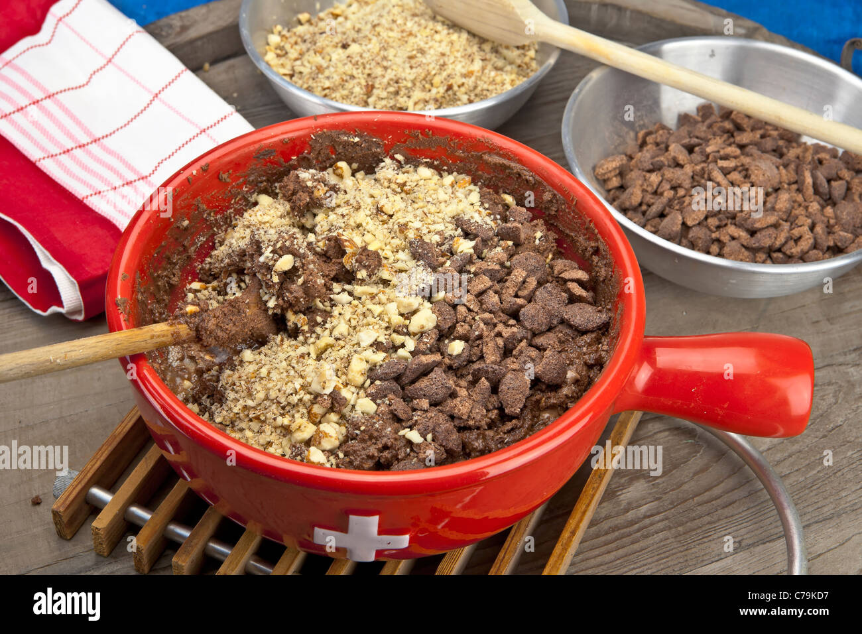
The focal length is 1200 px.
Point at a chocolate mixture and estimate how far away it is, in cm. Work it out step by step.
Location: (388, 321)
Edge pixels: (151, 356), (609, 315)
Size in pixels = sqrt((609 - 151)**2 + (356 - 315)**2) = 460 px
Real size ~ 19.9 cm
Depth = focal length * real size / size in pixels = 1200 * 19.9 / 460 = 51.9 cm
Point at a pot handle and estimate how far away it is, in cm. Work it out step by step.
Location: (726, 382)
Edge pixels: (629, 377), (812, 387)
Size in pixels = sqrt((812 - 629)**2 + (387 - 377)**2) = 183 px
Real size ~ 7.5 cm
Depth = focal length * real size / size in pixels = 1200 * 7.5 / 183 = 49.2 cm
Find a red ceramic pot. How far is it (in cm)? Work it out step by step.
Location: (479, 479)
Edge pixels: (123, 361), (810, 396)
Size in pixels = sqrt((810 - 123)**2 + (396 - 361)**2) = 688 px
Real size ~ 27.9 cm
Depth = focal length * real size / size in pixels = 1200 * 27.9 / 688 = 48.7 cm
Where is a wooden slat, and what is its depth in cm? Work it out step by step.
Location: (589, 499)
Edge pixels: (551, 573), (634, 412)
Size in pixels = sqrt((634 - 551)**2 + (573 - 412)**2) = 181 px
Real size ~ 8.1 cm
Depth = focal length * real size / size in pixels = 1200 * 8.1 / 181 = 53.7 cm
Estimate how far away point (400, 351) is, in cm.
50.9
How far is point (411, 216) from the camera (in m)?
0.557
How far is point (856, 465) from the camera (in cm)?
57.6
